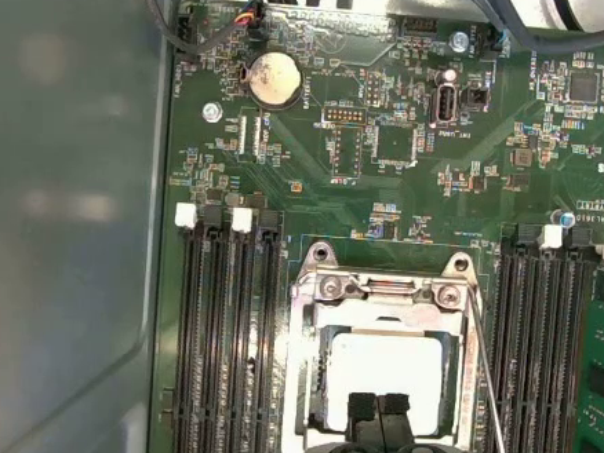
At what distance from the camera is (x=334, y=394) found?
0.212 m

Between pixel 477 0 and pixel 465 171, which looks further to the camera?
pixel 465 171

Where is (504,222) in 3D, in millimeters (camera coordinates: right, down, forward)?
(80, -2, 212)

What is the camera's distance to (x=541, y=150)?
8.26 inches

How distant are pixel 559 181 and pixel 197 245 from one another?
0.144 m

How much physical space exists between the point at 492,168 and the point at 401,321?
7.0 cm

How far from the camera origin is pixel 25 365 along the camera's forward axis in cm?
13.4

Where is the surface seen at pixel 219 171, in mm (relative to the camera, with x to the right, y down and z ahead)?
(-32, -22, 217)

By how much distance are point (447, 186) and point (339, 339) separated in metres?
0.073

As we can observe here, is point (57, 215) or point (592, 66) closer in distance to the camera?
point (57, 215)

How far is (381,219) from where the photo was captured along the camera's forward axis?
215 mm

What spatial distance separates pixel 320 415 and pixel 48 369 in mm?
108

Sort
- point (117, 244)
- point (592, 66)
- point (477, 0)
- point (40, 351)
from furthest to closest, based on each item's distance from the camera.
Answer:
point (592, 66) → point (117, 244) → point (477, 0) → point (40, 351)

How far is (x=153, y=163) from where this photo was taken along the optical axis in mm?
211

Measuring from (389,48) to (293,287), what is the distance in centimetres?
10.0

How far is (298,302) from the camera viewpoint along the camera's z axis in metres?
0.217

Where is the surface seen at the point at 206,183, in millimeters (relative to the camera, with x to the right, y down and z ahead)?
(-37, -17, 218)

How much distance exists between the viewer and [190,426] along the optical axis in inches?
8.75

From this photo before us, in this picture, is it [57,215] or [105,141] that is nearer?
[57,215]

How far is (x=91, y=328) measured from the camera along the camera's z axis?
0.170 m

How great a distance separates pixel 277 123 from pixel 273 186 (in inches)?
0.98

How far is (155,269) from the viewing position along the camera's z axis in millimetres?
217

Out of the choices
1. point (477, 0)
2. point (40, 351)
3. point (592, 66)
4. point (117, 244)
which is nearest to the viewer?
point (40, 351)
